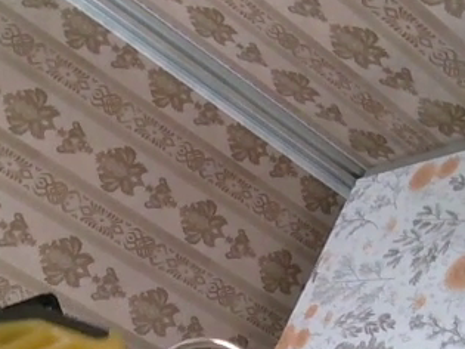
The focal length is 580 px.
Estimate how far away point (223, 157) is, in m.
0.827
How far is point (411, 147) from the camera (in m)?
0.761
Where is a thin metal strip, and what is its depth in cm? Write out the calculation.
Pixel: (290, 136)
Edges: (130, 43), (152, 11)
Size in pixels = sqrt((152 - 130)^2 + (43 - 11)^2) = 39 px
Physical size: about 5.1 cm
Depth = focal length * physical size / size in pixels = 580 * 5.1 / 39 = 75.8 cm
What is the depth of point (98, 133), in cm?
76.8
